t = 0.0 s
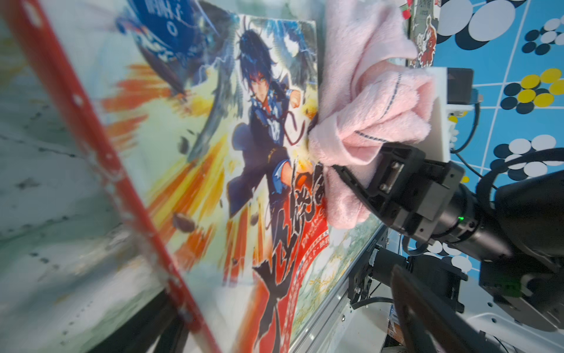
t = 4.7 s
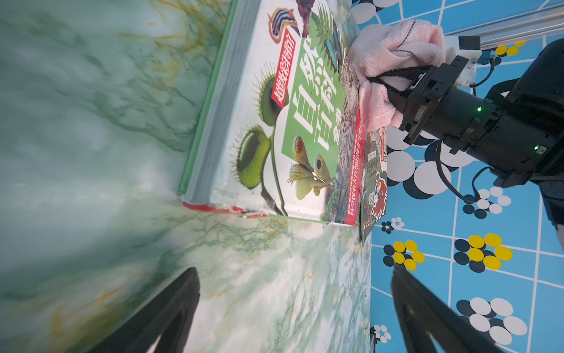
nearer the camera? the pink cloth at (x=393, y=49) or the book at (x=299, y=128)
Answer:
Closer: the book
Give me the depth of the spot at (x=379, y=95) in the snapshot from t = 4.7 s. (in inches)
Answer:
Around 10.2 in.
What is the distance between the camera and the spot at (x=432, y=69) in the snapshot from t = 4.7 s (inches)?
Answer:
The depth is 9.3 in.
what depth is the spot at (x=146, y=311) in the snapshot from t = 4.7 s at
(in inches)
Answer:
The spot at (x=146, y=311) in the snapshot from t = 4.7 s sits about 2.6 in away.
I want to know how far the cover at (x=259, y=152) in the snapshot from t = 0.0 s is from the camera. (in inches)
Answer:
Maybe 4.8 in.
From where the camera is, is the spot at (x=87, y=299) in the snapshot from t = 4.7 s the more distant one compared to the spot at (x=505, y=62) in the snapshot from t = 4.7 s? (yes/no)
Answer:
No
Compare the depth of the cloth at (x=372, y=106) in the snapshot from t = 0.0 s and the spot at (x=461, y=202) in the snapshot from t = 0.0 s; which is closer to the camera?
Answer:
The cloth at (x=372, y=106) in the snapshot from t = 0.0 s is in front.
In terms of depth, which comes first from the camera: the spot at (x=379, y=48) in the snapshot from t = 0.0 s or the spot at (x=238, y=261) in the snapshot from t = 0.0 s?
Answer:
The nearer one is the spot at (x=238, y=261) in the snapshot from t = 0.0 s.
